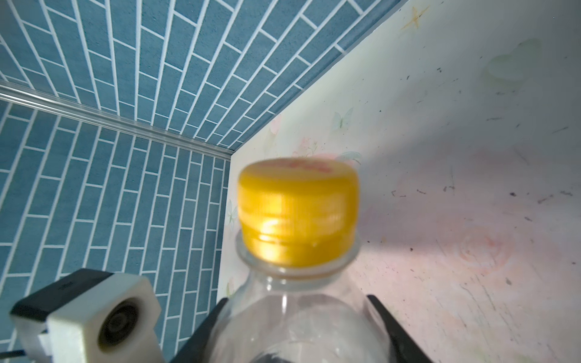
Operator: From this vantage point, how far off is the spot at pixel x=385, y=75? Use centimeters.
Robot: The depth is 28.7 centimeters.
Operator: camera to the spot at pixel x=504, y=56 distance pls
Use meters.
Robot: 0.188 meters or so.
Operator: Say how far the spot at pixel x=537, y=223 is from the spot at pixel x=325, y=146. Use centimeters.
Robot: Somewhere around 26.2 centimeters.
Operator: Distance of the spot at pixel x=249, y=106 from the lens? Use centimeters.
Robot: 55.7 centimeters from the camera.
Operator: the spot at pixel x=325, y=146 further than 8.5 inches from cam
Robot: Yes.
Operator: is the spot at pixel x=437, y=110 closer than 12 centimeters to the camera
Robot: No.
